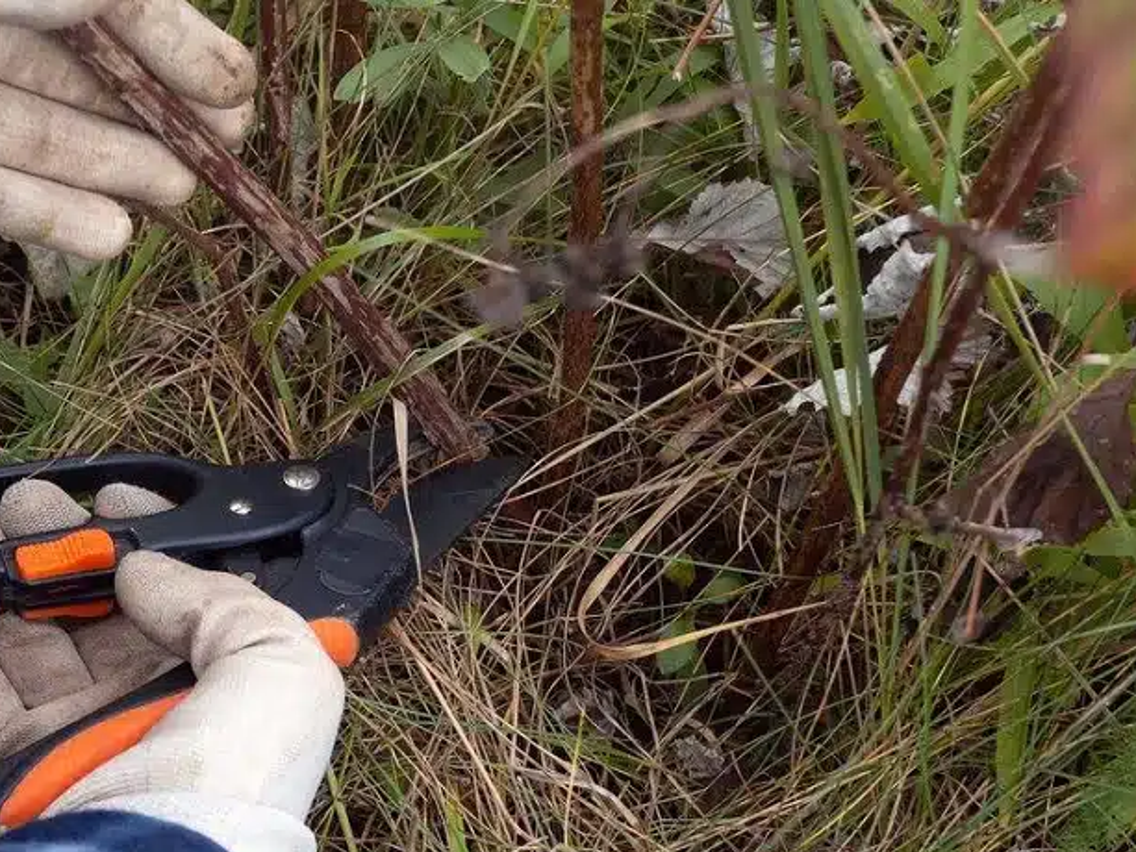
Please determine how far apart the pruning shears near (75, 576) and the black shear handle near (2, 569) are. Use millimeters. Somewhere around 21mm.
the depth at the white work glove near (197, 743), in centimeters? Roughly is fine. Roughly 52cm.
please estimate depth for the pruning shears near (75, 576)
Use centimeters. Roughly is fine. That's 59cm.
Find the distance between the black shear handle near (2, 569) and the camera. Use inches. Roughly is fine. That's 23in.
